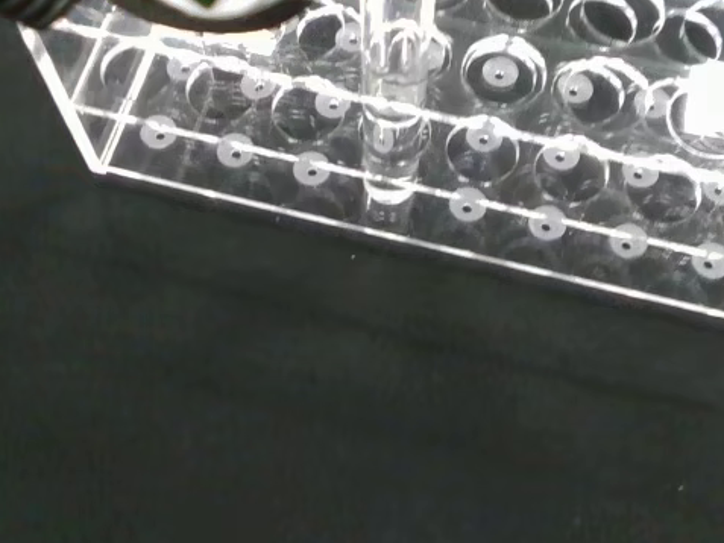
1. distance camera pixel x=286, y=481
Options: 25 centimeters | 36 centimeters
25 centimeters
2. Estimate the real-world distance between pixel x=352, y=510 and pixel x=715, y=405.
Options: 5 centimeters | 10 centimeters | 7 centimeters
10 centimeters
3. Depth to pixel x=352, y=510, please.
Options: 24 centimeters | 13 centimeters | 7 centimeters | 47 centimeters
24 centimeters
